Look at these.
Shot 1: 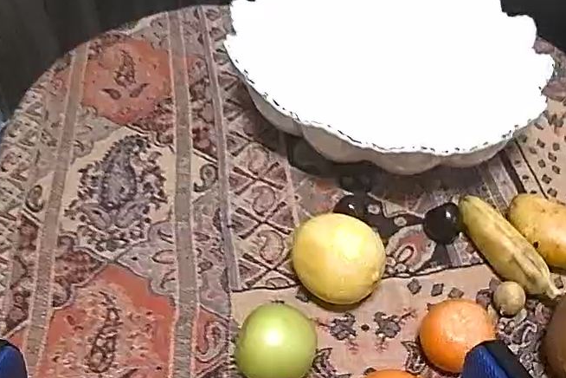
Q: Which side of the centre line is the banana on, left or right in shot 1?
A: Right.
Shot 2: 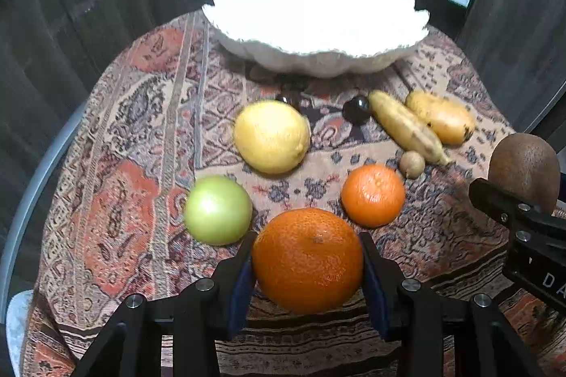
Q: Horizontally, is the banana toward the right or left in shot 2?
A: Right.
